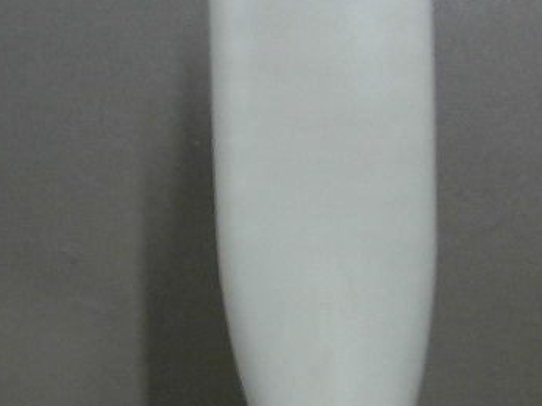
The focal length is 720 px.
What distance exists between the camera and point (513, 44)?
266 mm

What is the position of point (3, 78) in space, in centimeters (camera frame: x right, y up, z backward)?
(-10.2, 4.7, -27.4)

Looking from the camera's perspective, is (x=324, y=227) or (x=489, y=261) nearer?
(x=324, y=227)

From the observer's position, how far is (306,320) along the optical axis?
0.399 feet

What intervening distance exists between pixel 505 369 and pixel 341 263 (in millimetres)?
168

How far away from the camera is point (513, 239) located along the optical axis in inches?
10.43

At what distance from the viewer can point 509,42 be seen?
267 millimetres

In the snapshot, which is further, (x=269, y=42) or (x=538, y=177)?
(x=538, y=177)

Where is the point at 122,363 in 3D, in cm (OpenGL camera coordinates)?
(-5.5, -6.0, -26.9)

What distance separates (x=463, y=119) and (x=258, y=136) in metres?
0.160

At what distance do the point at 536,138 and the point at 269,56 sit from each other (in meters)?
0.172

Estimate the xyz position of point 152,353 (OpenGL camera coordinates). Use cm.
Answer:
(-4.4, -5.6, -26.9)

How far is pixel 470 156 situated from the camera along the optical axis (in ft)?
0.873

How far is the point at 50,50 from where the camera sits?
273mm

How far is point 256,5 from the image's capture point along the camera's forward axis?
12.5 cm

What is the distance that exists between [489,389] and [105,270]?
0.148 metres

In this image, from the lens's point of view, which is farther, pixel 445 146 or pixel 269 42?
pixel 445 146

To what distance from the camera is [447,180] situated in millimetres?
266

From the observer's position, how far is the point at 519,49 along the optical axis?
0.874 feet

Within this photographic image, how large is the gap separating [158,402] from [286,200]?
0.170 metres
